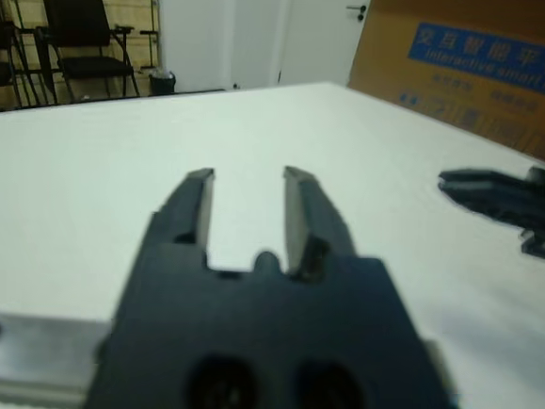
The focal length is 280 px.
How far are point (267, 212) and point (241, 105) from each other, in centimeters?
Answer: Approximately 37.7 cm.
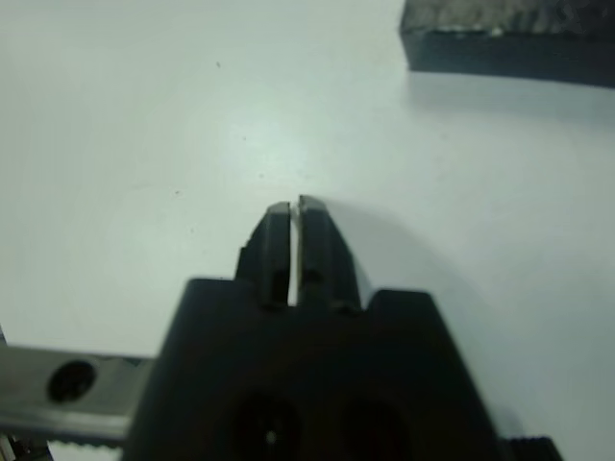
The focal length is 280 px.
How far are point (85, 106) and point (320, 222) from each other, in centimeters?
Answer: Approximately 17.9 cm.
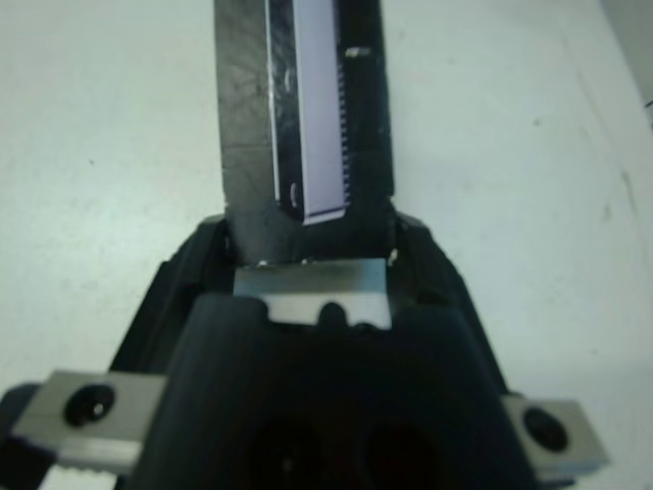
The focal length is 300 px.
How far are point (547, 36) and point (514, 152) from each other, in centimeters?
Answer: Approximately 11.0 cm.
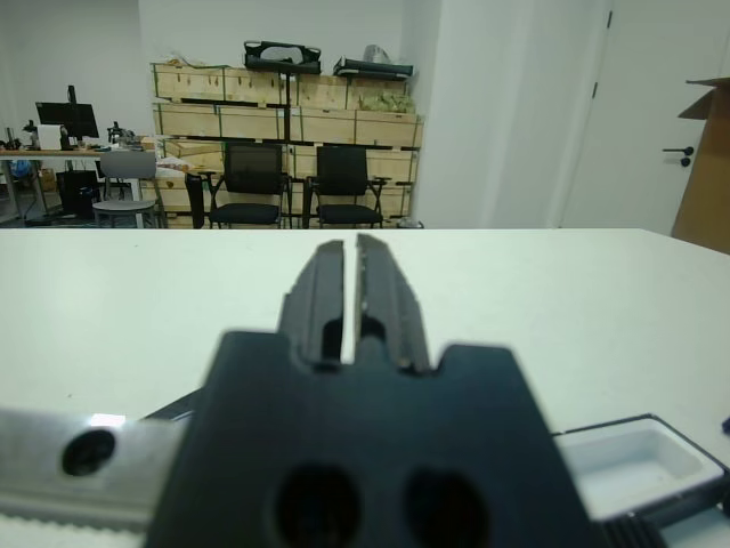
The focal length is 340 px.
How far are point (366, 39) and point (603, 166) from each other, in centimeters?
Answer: Approximately 215.9 cm.
